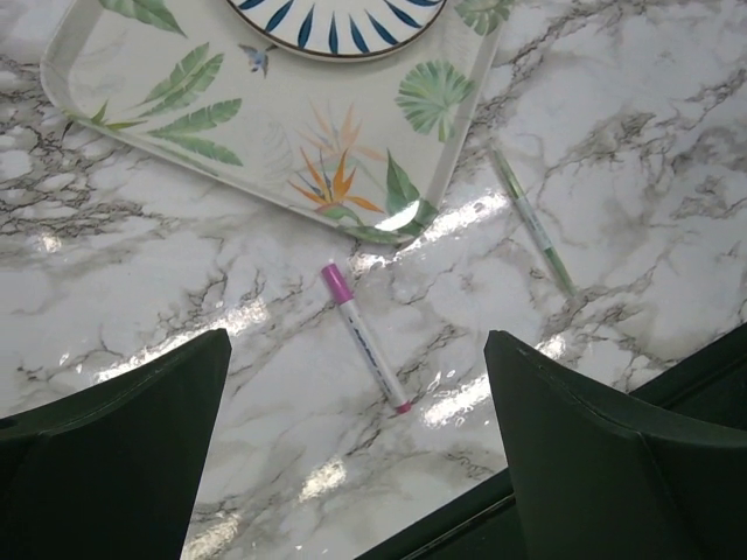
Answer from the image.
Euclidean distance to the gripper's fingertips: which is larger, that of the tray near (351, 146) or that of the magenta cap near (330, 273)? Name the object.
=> tray
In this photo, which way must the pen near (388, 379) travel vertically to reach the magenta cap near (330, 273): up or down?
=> up
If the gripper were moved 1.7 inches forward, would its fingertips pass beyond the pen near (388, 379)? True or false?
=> false
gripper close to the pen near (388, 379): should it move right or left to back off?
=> left
